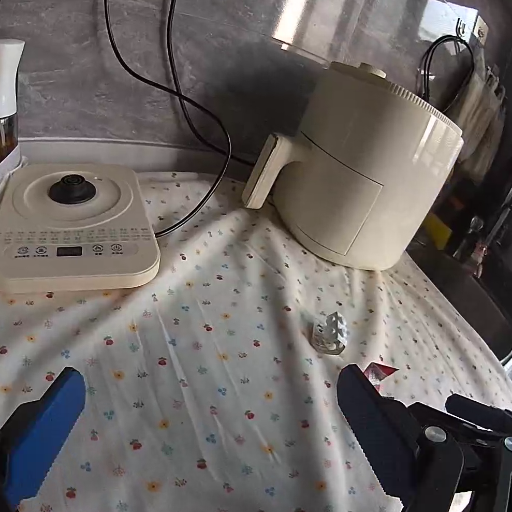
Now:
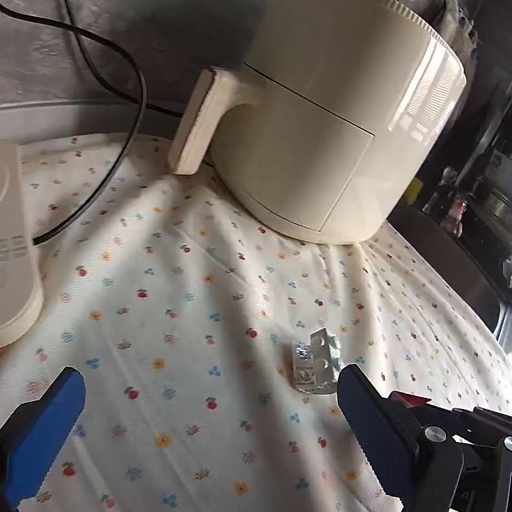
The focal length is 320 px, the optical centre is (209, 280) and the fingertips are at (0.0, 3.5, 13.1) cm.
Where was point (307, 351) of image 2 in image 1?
[324, 328]
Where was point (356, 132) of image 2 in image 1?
[371, 184]
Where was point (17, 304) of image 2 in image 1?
[147, 264]
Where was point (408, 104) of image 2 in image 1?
[411, 164]
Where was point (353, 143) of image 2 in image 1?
[368, 191]
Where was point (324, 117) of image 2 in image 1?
[349, 173]
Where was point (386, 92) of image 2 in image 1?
[392, 157]
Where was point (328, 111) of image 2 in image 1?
[351, 169]
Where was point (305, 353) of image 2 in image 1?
[322, 328]
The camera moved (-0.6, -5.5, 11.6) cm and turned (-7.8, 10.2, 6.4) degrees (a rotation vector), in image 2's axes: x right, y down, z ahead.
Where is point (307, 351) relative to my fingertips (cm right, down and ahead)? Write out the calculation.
In image 1: (324, 328)
Lens distortion: small
Corrected for the turn = (324, 328) rotated by (7.8, -10.2, -6.4) degrees = (264, 274)
Shift in y = 274 - 351 = -77 px
Pixels from centre = 274 - 280 = -6 px
Depth = (focal length · move down - pixels from centre · move ahead) / shift = (320 · (-5.5) - (-6) · 11.6) / (-77) = (-1760 - (-69.6)) / (-77) = -1690.4 / (-77) = 22.0 cm
Right of the camera ≈ 7.1 cm
Down from the camera ≈ 5.1 cm
Offset = (right, down, depth) - fingertips = (7.1, 5.1, 22.0) - (0.0, 3.5, 13.1) = (7.1, 1.6, 8.9) cm
Between the fingers? no
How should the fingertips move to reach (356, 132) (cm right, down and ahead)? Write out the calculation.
In image 1: (371, 184)
Lens distortion: large, but it mostly cancels out here
Corrected for the turn = (371, 184) rotated by (7.8, -10.2, -6.4) degrees = (298, 128)
Shift in x = 298 - 356 = -58 px
Pixels from centre = 298 - 209 = 89 px
Depth = (focal length · move right - pixels from centre · move ahead) / shift = (320 · (-0.6) - 89 · 11.6) / (-58) = (-192 - 1032.4) / (-58) = -1224.4 / (-58) = 21.1 cm
Right of the camera ≈ 11.5 cm
Down from the camera ≈ -11.6 cm
Offset = (right, down, depth) - fingertips = (11.5, -11.6, 21.1) - (0.0, 3.5, 13.1) = (11.5, -15.1, 8.0) cm
Between the fingers? no
